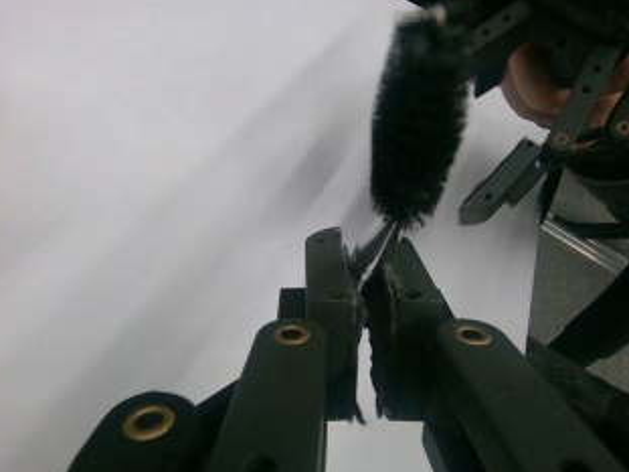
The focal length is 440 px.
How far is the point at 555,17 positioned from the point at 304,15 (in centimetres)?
25.3

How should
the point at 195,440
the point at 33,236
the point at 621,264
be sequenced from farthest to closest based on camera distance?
the point at 621,264 > the point at 33,236 > the point at 195,440

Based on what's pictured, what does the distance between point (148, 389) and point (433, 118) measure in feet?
0.56

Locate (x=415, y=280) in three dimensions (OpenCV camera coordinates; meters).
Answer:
(0.021, 0.009, 0.089)

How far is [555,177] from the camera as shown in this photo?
0.38 meters

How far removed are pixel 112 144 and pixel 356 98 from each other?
0.616 feet

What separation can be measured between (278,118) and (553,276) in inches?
49.54

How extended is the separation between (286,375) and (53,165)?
0.724 ft

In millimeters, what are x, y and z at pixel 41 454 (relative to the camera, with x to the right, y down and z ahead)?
(-102, 81, 161)

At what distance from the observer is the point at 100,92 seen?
0.875 feet

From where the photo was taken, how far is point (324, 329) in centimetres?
8.3

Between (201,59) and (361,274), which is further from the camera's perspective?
(201,59)

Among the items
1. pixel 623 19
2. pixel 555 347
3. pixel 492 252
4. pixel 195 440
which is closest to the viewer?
pixel 195 440

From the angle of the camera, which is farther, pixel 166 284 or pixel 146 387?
pixel 166 284

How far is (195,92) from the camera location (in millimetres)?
294

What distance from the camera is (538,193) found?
14.00 inches

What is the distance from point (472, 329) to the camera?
2.88 inches

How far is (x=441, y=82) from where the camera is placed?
6.4 centimetres

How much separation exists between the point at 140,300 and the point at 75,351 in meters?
0.03

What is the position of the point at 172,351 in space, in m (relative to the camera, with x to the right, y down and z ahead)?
(-0.064, 0.052, 0.197)

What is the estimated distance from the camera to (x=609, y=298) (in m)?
0.50

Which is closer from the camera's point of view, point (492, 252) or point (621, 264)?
point (492, 252)

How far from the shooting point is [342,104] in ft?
1.10
